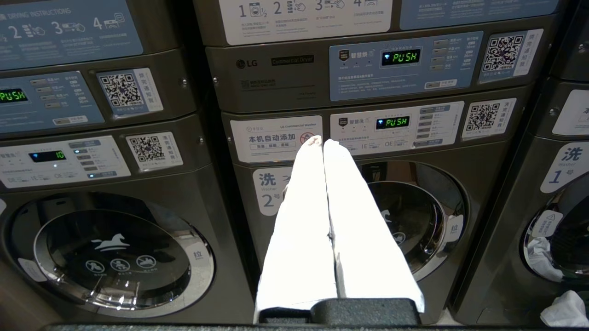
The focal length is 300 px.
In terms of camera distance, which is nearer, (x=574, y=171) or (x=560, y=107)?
(x=560, y=107)

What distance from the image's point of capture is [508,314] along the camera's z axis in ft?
3.720

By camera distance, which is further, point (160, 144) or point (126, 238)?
point (126, 238)

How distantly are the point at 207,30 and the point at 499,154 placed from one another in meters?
0.712

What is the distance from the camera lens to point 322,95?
0.595 meters

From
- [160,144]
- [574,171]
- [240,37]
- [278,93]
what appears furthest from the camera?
[574,171]

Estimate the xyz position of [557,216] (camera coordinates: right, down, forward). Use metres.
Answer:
(0.712, 0.124, 0.822)

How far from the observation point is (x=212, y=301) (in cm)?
102.6

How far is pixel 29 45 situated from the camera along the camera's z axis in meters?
0.512

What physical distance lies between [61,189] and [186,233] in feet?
1.002

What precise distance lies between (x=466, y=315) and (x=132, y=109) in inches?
52.20

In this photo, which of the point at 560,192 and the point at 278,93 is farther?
the point at 560,192

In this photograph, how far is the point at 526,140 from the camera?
0.734 metres

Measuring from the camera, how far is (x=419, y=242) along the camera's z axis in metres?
0.907

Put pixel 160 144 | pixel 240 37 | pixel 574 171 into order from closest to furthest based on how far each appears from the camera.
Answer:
pixel 240 37
pixel 160 144
pixel 574 171

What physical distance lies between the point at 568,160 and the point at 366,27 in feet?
1.973

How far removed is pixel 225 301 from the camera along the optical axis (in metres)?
1.038

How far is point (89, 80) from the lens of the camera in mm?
556

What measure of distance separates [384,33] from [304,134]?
0.792 feet

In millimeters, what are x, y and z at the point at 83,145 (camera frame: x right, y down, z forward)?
(-445, -52, 631)

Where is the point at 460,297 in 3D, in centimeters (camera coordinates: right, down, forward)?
(62.2, 48.1, 114.7)

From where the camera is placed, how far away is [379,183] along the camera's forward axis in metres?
0.762

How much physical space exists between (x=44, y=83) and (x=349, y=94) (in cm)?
56.7
